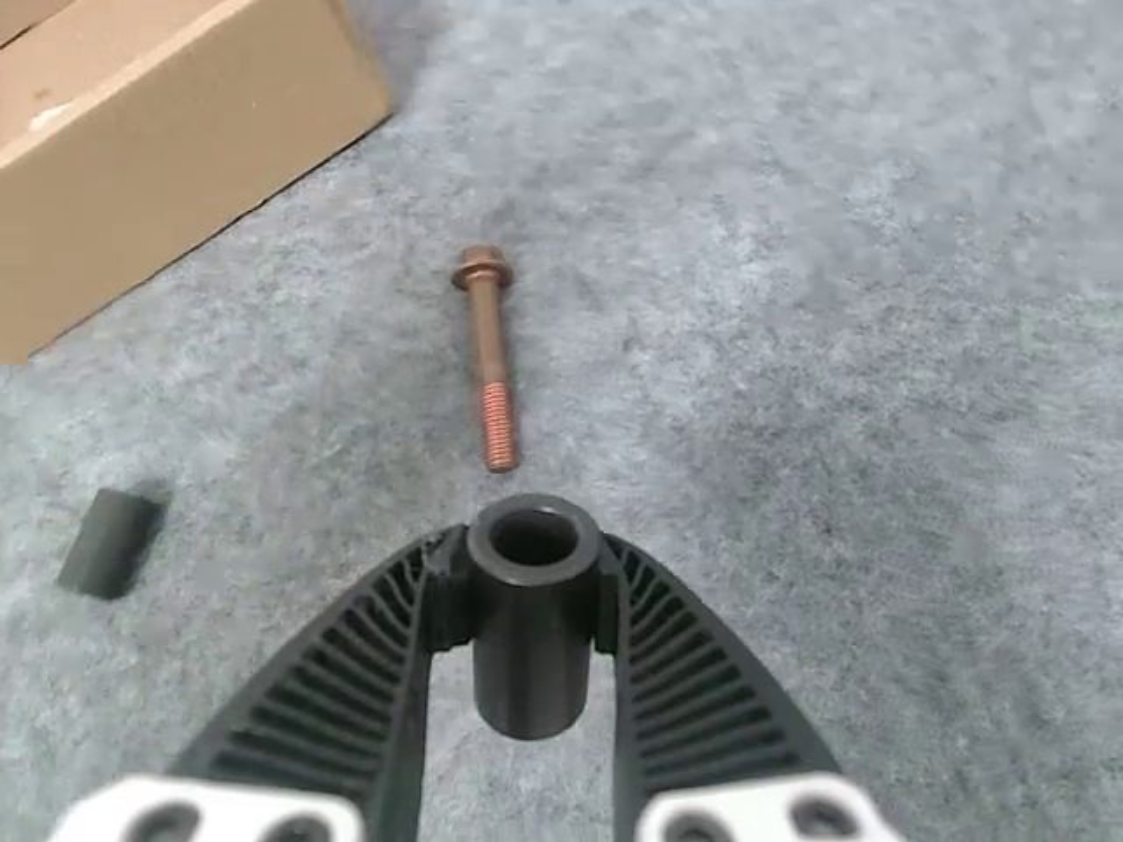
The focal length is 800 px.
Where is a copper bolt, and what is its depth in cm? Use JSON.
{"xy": [481, 272], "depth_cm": 25.4}
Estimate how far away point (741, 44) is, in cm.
27.9
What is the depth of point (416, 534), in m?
0.239
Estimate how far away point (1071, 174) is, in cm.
23.5
